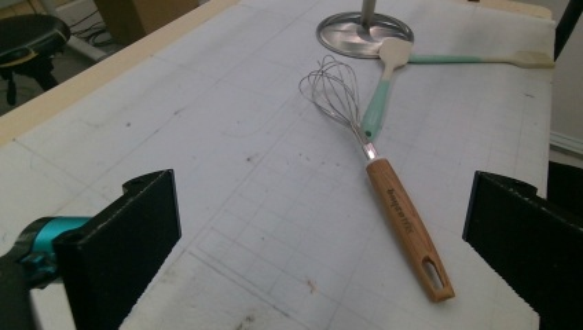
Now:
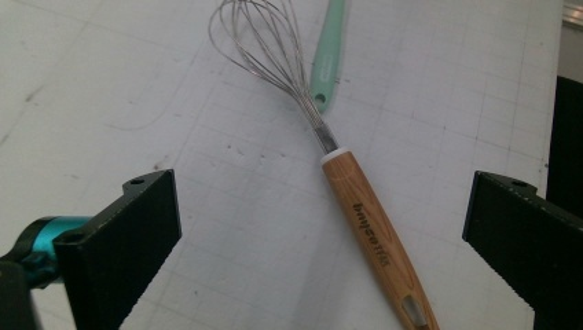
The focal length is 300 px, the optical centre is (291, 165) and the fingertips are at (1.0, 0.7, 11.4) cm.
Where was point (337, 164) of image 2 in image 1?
[377, 164]
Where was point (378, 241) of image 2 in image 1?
[404, 215]
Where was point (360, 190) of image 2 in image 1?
[392, 181]
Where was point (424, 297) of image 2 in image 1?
[439, 261]
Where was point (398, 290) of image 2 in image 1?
[418, 252]
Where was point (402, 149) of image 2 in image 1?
[426, 172]
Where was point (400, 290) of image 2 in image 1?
[420, 252]
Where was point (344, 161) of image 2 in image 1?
[382, 162]
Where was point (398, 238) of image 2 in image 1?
[420, 218]
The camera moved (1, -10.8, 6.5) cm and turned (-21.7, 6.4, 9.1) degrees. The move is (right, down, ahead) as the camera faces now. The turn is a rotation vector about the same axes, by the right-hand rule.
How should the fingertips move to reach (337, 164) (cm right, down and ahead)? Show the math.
In image 1: (377, 164)
Lens distortion: small
Without the rotation = (377, 164) rotated by (21.7, -6.4, -9.1) degrees = (336, 34)
Disparity in y = 34 - 164 = -130 px
Pixels from centre = 34 - 165 = -131 px
Depth = (focal length · move down - pixels from centre · move ahead) / disparity = (300 · (-10.8) - (-131) · 6.5) / (-130) = (-3240 - (-851.5)) / (-130) = -2388.5 / (-130) = 18.4 cm
Right of the camera = (x - centre x) · depth / focal length = (337 - 291) · 18.4 / 300 = 2.8 cm
Down from the camera = (y - centre y) · depth / focal length = (164 - 165) · 18.4 / 300 = -0.1 cm
Offset = (right, down, depth) - fingertips = (2.8, -0.1, 18.4) - (1.0, 0.7, 11.4) = (1.8, -0.8, 7.0) cm
Would closing now pinch that exact spot? no
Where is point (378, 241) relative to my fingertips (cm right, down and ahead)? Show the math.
In image 1: (404, 215)
Lens distortion: small
Without the rotation = (404, 215) rotated by (21.7, -6.4, -9.1) degrees = (366, 85)
Disparity in y = 85 - 241 = -156 px
Pixels from centre = 85 - 165 = -80 px
Depth = (focal length · move down - pixels from centre · move ahead) / disparity = (300 · (-10.8) - (-80) · 6.5) / (-156) = (-3240 - (-520)) / (-156) = -2720 / (-156) = 17.4 cm
Right of the camera = (x - centre x) · depth / focal length = (378 - 291) · 17.4 / 300 = 5.0 cm
Down from the camera = (y - centre y) · depth / focal length = (241 - 165) · 17.4 / 300 = 4.4 cm
Offset = (right, down, depth) - fingertips = (5.0, 4.4, 17.4) - (1.0, 0.7, 11.4) = (4.0, 3.7, 6.0) cm
Would closing now pinch that exact spot? no
